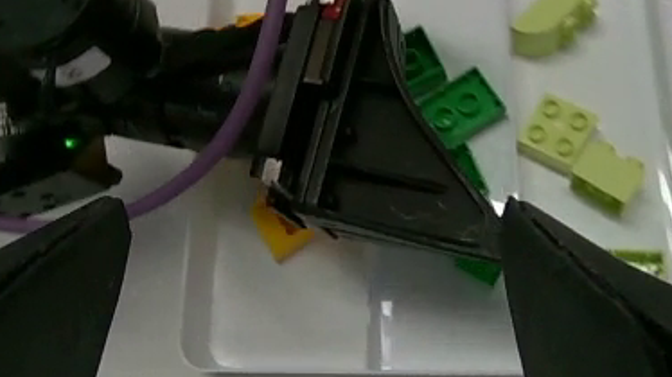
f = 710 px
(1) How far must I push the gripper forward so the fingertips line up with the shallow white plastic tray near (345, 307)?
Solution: Roughly 94 mm.
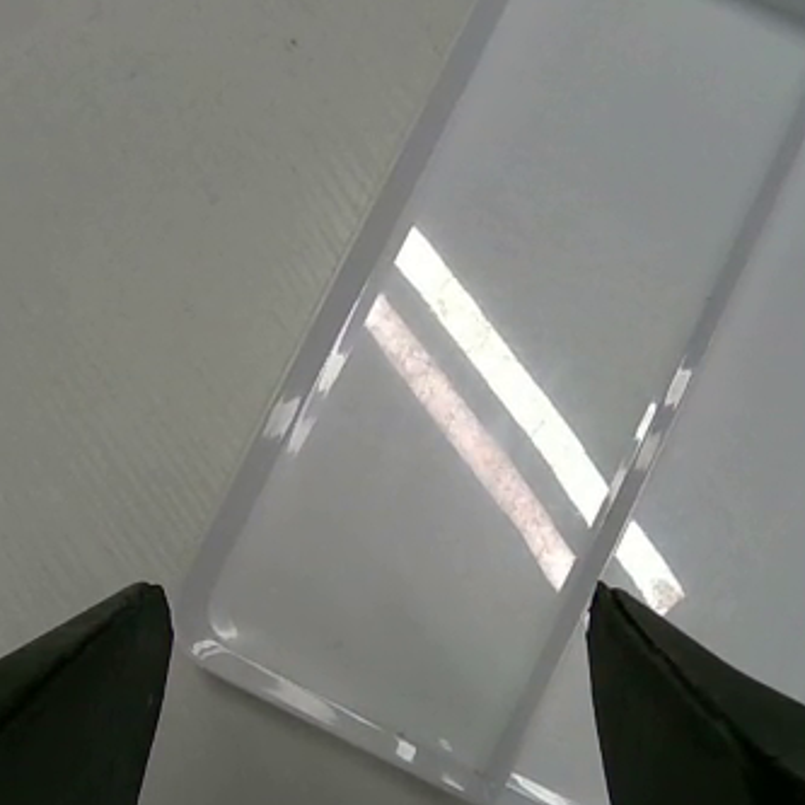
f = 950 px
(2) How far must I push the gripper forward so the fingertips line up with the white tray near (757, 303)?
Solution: Roughly 154 mm.
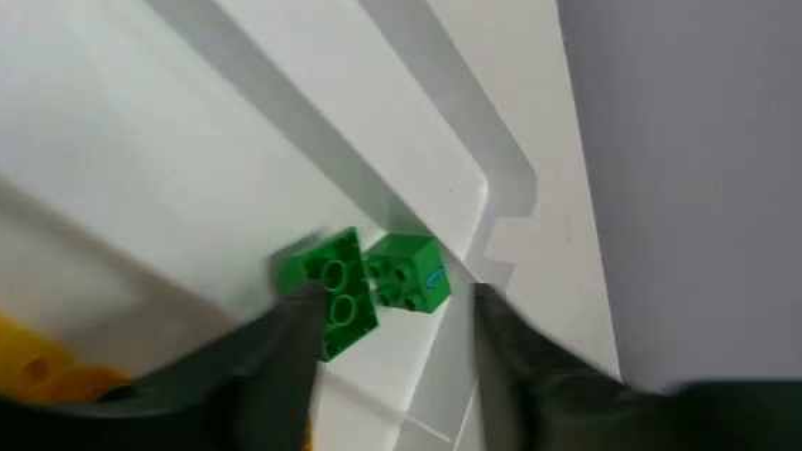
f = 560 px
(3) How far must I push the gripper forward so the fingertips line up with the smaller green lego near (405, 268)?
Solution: Roughly 65 mm.
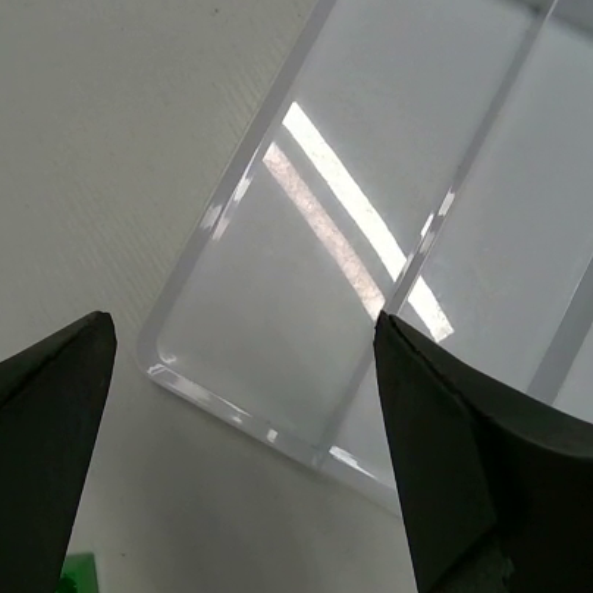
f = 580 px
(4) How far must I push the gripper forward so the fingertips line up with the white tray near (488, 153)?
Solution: Roughly 153 mm.
